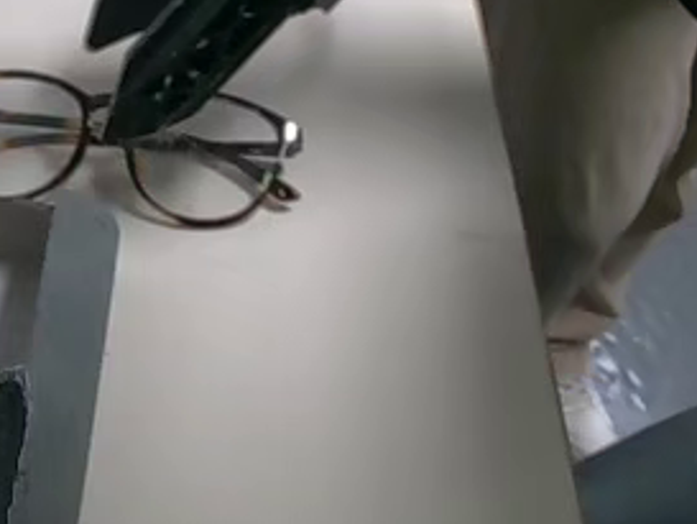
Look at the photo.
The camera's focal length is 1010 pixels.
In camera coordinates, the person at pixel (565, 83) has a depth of 84.2 cm.
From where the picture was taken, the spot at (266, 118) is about 37.4 cm away.
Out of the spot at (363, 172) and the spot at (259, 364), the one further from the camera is the spot at (363, 172).
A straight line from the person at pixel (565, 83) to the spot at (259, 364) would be 61.8 cm long.
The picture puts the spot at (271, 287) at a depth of 30.8 cm.
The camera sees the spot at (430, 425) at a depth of 27.5 cm.
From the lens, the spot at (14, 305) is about 28.8 cm away.
